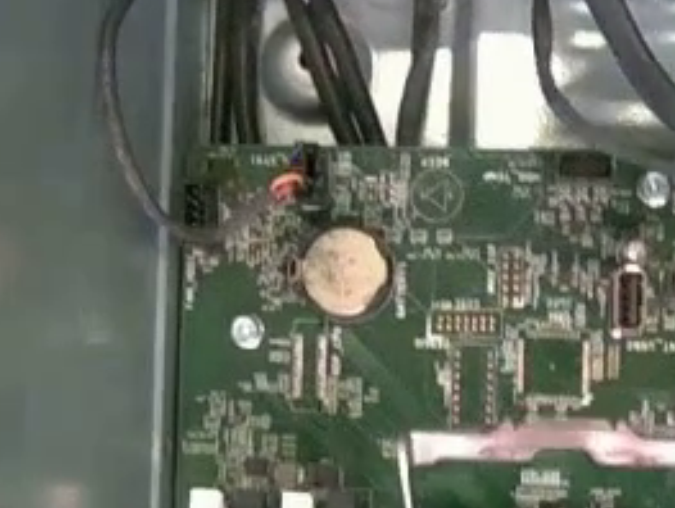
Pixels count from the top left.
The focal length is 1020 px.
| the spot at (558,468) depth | 8.9 inches |
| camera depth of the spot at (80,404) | 8.0 inches |
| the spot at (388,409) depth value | 9.3 inches |
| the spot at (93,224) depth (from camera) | 8.3 inches |
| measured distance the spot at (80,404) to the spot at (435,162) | 3.8 inches |
